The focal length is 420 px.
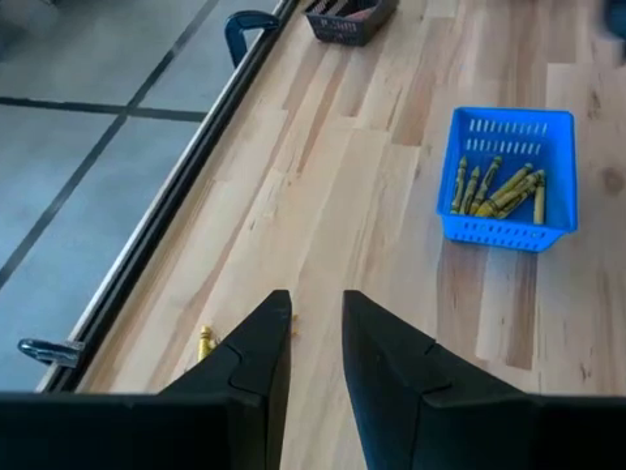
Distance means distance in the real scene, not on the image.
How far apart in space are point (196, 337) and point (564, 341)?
339 mm

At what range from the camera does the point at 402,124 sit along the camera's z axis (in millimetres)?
560

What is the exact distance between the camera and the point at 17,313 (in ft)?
5.13

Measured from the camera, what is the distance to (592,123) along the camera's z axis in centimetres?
51.0

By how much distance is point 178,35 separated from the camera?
266.7 cm

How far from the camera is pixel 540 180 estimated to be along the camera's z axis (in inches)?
18.15

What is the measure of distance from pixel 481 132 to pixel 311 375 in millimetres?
324

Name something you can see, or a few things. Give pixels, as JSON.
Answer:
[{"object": "yellow crayon", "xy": [206, 342]}]

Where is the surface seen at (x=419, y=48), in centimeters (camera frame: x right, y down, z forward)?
(15.8, -27.8, 64.6)

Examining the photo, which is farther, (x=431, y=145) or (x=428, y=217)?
(x=431, y=145)

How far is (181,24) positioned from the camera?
275.7 centimetres

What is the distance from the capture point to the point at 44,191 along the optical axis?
6.490 ft

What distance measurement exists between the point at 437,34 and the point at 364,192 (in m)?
0.33

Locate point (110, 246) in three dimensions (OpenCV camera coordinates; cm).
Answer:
(-84.7, 4.6, 169.8)

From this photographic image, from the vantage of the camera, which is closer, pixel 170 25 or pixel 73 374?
pixel 73 374

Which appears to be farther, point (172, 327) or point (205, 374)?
point (172, 327)

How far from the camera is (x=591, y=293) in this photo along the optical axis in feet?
1.30

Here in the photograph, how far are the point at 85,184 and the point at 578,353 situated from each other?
6.868 ft
